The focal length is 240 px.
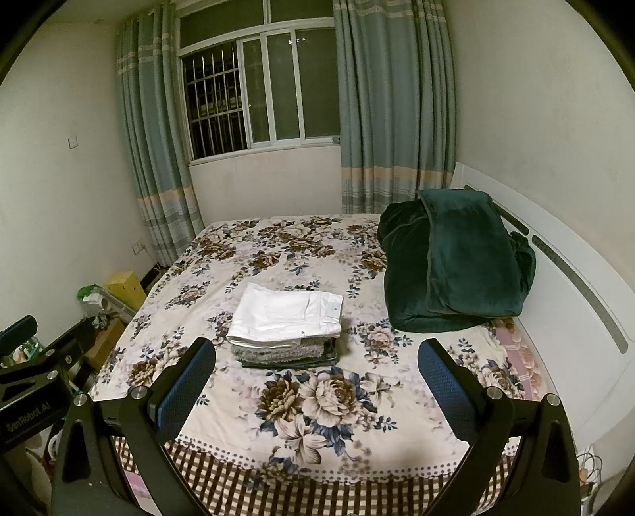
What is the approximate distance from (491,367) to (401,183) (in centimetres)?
116.7

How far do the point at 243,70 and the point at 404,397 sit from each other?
1801 millimetres

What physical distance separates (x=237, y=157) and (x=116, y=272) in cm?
113.4

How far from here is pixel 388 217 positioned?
94.4 cm

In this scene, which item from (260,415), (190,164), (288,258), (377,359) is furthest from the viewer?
(190,164)

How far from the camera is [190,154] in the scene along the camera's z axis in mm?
1378

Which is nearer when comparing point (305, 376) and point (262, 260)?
point (305, 376)

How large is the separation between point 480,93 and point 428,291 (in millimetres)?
1085

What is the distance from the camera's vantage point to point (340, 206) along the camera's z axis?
5.002ft

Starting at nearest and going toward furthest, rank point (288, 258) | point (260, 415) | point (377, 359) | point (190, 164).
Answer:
point (260, 415)
point (377, 359)
point (288, 258)
point (190, 164)

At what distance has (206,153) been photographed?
57.17 inches

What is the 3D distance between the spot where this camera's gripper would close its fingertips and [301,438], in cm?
44.7

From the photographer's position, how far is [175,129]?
1133 millimetres

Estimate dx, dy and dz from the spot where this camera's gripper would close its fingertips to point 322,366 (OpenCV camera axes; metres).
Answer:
(0.004, 0.219, 0.468)

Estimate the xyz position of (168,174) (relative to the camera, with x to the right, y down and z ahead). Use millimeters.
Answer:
(-1002, -619, 1270)

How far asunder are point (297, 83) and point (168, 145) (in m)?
0.89

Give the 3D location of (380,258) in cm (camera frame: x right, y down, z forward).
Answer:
(24.5, -3.9, 98.6)

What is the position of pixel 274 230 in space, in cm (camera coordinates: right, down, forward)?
(-24.5, -20.1, 126.0)

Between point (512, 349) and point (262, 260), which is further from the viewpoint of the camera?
point (262, 260)

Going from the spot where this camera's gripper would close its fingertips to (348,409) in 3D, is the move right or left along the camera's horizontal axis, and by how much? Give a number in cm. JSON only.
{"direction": "right", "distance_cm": 6.2}

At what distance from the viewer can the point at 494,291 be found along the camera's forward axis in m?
0.58

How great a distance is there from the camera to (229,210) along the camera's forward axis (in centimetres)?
157.0

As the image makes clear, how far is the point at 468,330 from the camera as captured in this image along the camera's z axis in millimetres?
661

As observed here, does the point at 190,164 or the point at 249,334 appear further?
the point at 190,164

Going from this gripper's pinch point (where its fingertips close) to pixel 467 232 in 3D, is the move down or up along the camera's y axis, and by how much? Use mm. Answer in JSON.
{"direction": "up", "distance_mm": 153}

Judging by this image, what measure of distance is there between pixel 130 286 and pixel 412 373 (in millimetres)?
1545

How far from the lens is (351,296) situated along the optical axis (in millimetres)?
820
